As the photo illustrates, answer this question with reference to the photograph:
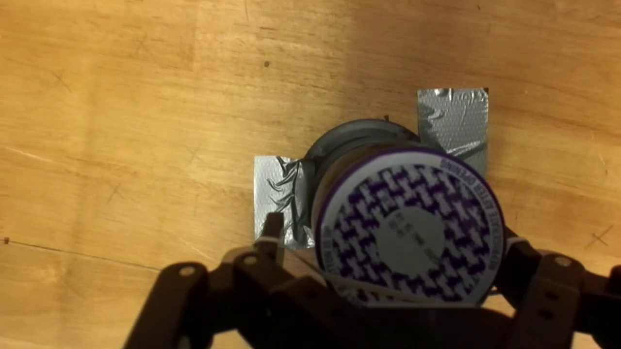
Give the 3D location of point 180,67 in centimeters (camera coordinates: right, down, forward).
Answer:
(-9.5, -7.9, 25.7)

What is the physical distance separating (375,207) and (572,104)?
8.06 inches

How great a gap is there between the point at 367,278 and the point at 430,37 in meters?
0.19

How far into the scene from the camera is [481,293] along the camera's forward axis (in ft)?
0.43

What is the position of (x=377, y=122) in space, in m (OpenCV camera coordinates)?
(0.047, -0.038, 0.253)

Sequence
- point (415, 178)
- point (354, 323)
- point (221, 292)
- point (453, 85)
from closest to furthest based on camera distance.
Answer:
point (354, 323) → point (221, 292) → point (415, 178) → point (453, 85)

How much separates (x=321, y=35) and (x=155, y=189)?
16.6 centimetres

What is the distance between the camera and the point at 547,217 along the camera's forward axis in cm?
25.7

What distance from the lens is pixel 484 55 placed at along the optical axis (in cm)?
24.7

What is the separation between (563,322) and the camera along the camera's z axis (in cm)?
8.2

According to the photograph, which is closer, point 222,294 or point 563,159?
point 222,294

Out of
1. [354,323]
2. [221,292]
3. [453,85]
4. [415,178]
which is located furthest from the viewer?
[453,85]

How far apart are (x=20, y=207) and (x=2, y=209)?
0.046 feet

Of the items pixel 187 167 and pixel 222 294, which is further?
pixel 187 167

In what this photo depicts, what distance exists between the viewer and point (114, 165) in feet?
0.87

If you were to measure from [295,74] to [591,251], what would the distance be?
0.25 m

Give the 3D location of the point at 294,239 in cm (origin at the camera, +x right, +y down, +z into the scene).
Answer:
(-1.3, 4.7, 26.5)

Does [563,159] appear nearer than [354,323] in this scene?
No

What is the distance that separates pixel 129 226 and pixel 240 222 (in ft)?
0.28

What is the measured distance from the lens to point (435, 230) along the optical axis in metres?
0.13

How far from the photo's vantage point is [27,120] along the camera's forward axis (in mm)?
265

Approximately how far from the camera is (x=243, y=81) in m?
0.26

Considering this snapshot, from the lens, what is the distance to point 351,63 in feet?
0.83
